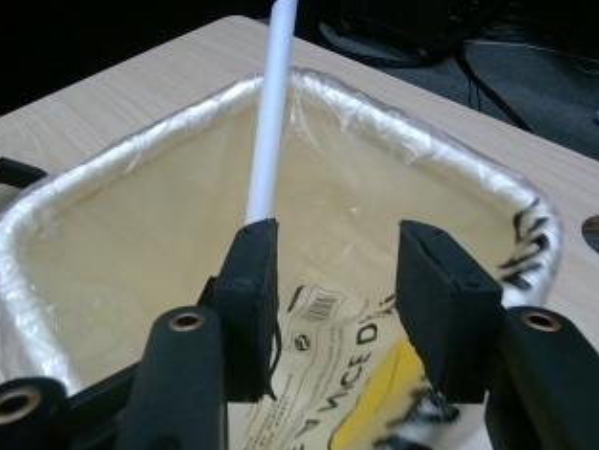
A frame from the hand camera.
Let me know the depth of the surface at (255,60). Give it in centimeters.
51.2 centimeters
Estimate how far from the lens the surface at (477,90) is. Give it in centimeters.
150.5 centimeters
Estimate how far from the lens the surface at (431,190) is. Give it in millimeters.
176 millimeters
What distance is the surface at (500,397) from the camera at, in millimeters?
68 millimeters
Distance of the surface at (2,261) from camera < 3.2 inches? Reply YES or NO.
NO
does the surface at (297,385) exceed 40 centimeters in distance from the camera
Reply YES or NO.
NO
